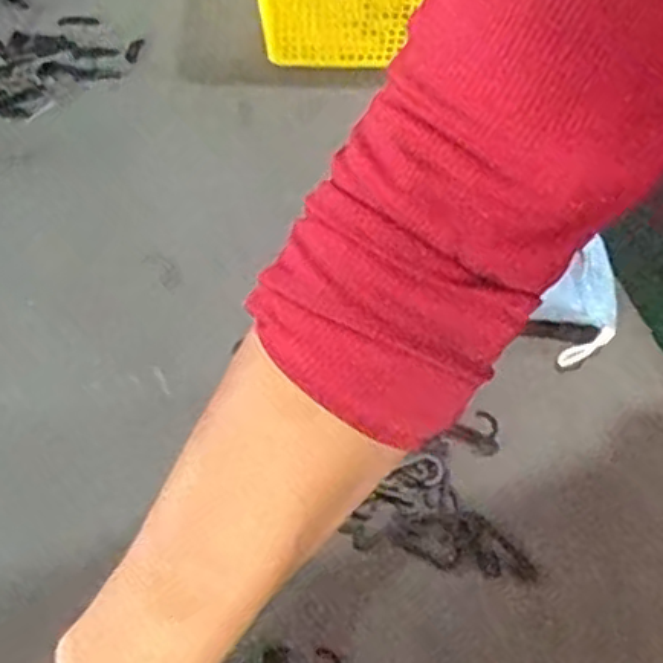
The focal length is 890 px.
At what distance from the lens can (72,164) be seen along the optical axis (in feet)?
2.175

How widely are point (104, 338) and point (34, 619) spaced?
0.181 meters

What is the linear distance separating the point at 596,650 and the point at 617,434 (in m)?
0.126

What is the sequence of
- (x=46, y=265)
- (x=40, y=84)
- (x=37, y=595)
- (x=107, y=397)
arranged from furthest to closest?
(x=40, y=84) > (x=46, y=265) > (x=107, y=397) > (x=37, y=595)

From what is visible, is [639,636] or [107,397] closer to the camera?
[639,636]

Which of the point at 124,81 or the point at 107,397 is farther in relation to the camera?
the point at 124,81

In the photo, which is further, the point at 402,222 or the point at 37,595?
the point at 37,595

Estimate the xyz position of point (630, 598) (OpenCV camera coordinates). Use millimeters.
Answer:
(147, 132, 442)

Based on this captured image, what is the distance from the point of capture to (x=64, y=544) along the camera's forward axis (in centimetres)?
44.2

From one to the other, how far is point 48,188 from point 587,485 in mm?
420

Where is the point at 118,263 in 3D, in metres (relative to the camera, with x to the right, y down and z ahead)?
(-0.143, -0.045, 0.588)

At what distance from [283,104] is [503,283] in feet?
1.581

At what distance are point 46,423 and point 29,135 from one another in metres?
0.281

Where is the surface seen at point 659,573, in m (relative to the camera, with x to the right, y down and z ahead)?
(0.164, 0.122, 0.451)

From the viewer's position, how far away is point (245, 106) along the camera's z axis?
0.725 meters

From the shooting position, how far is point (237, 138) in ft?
2.287

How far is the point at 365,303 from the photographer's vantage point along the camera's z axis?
0.280m

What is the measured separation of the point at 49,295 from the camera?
565 millimetres

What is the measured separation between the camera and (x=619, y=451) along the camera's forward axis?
0.494 metres

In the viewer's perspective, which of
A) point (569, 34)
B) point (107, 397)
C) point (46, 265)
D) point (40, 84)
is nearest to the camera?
point (569, 34)

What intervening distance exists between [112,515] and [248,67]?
0.437 meters

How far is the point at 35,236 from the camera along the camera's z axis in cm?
60.2

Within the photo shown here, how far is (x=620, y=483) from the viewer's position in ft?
1.579
